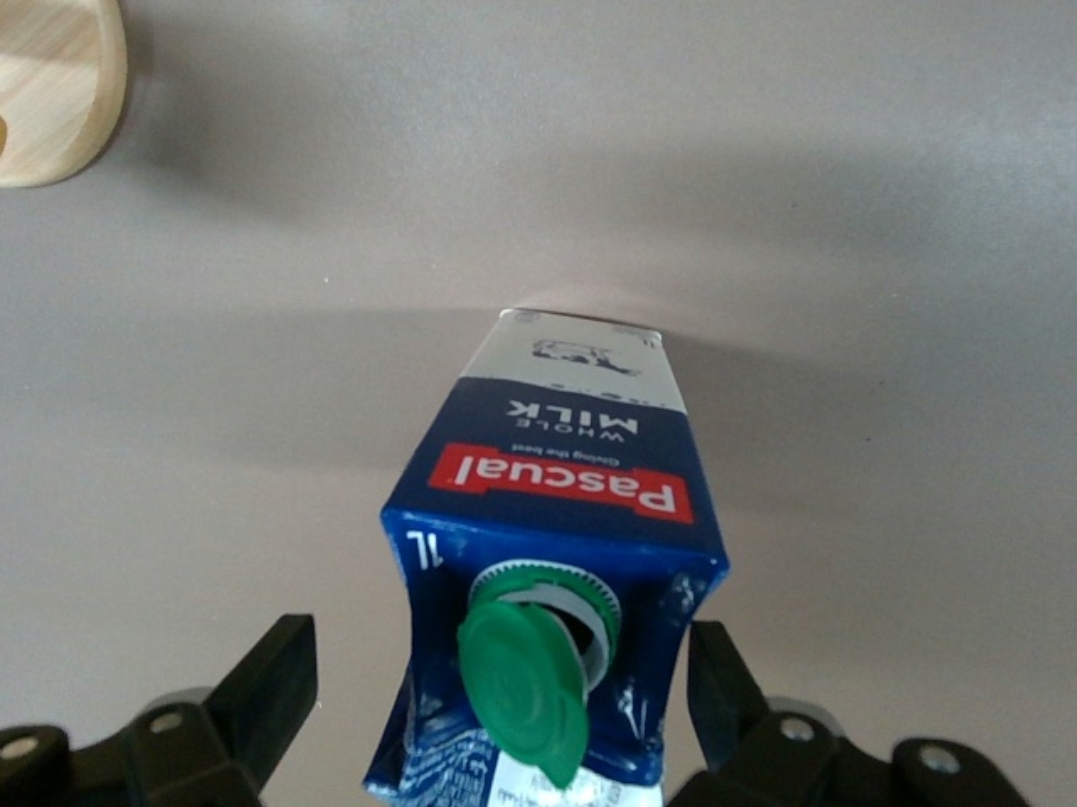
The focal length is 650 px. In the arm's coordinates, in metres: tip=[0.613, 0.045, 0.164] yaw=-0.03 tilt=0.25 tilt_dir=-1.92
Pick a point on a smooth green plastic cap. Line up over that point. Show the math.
Smooth green plastic cap: pixel (522, 671)
Spot straight below the gripper: (502, 657)
Gap right in the image ≈ 0.010 m
Gap up in the image ≈ 0.029 m (as if seen from straight overhead; perspective puts the point's pixel below the landing spot)
Image right, in the arm's axes = (cos(yaw), sin(yaw)) = (cos(-0.03), sin(-0.03)) = (1.000, -0.030)
Image up, in the arm's axes = (-sin(yaw), cos(yaw)) = (0.030, 1.000)
Move = gap right × image right + gap up × image up = 0.010 × (1.000, -0.030) + 0.029 × (0.030, 1.000) = (0.011, 0.029) m
New position = tip + move = (0.613, 0.045) + (0.011, 0.029) = (0.624, 0.074) m
Length of the move = √(0.011² + 0.029²) = 0.031 m
Lined up already (within 0.02 m)? 0.031 ≥ 0.02, so no
